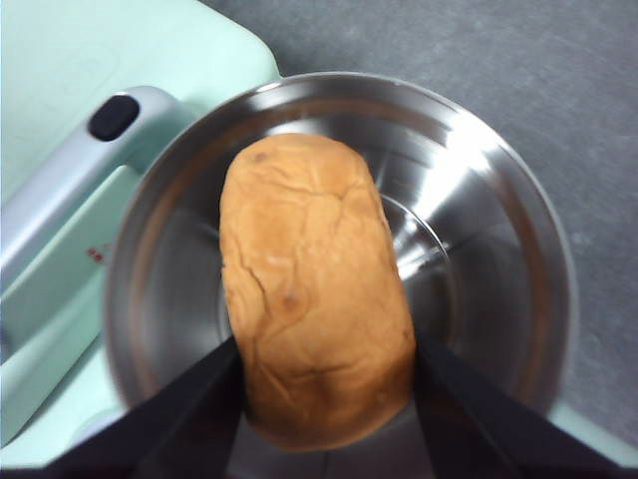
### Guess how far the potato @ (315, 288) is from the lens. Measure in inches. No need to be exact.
4 in

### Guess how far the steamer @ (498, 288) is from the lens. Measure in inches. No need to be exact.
6 in

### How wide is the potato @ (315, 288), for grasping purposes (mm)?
43 mm

